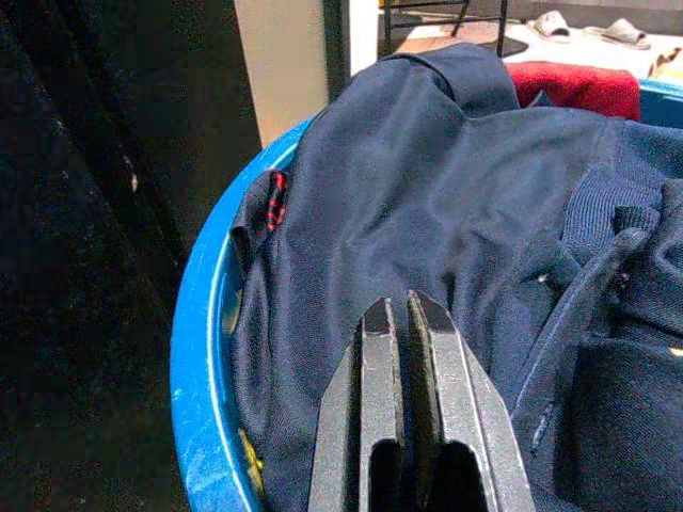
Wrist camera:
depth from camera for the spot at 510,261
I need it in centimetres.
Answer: From where the picture was taken, the spot at 510,261 is about 13.4 centimetres away.
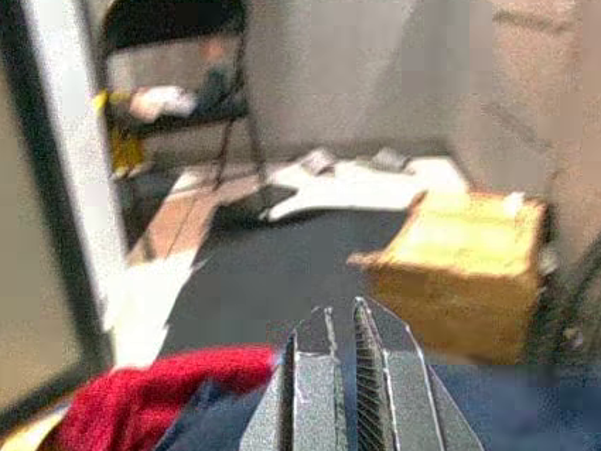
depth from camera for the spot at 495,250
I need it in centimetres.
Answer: From where the picture was taken, the spot at 495,250 is about 115.1 centimetres away.
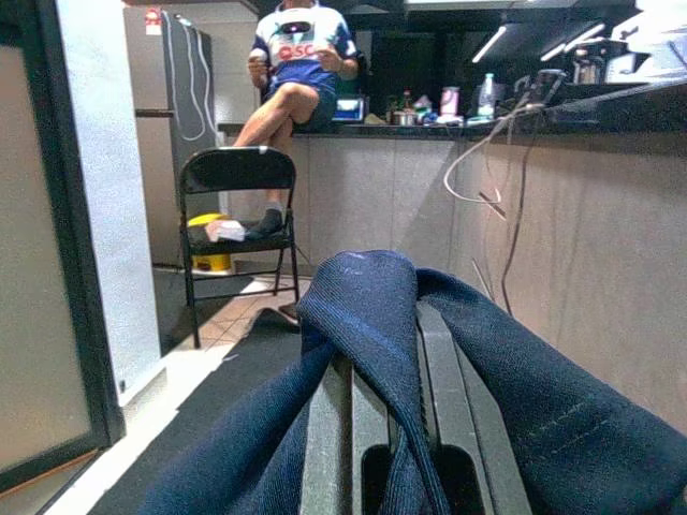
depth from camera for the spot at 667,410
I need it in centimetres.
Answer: From where the picture was taken, the spot at 667,410 is about 41.0 centimetres away.
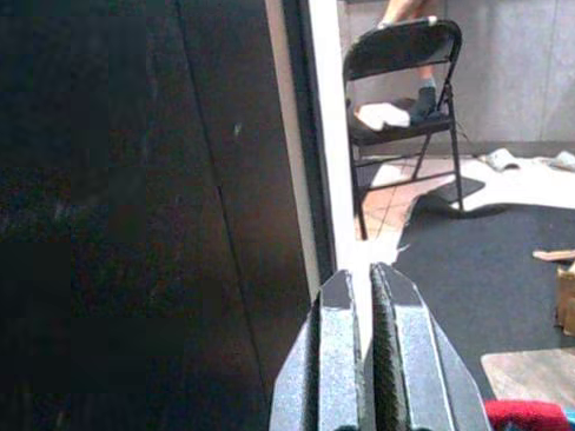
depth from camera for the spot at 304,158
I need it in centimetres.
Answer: From where the picture was taken, the spot at 304,158 is about 111.4 centimetres away.
